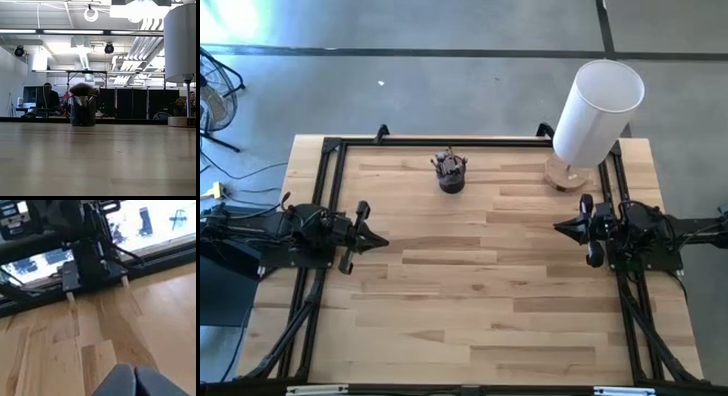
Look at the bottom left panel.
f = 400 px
Question: Is it the surface at <63, 334> or the surface at <97, 295> that's closer to the camera? Tell me briefly.
Answer: The surface at <63, 334>, by the look of it.

Question: Please estimate how far the surface at <86, 285> lies from the surface at <97, 295>. I need it in inches. Tell me briefly.
Answer: Close to 1.3 inches.

Question: Please report the distance between the lens and the surface at <86, 285>. I need it in inches. Tell me briefly.
Answer: Close to 29.6 inches.

Question: Which one is deeper in the image, the surface at <113, 205> or the surface at <156, 269>? Answer in a sentence.
Answer: That would be the surface at <156, 269>.

Question: Give me the range from the camera to the surface at <60, 273>. I need it in inches. Tell me briefly.
Answer: 32.2 inches from the camera.

Question: I'd like the distance from the camera to the surface at <191, 263>. I need it in inches. Answer in a sentence.
Answer: It's roughly 29.9 inches from the lens.

Question: Between the surface at <63, 334> and the surface at <113, 205>, how far is it in inches? Tell me briefly.
Answer: Close to 8.1 inches.

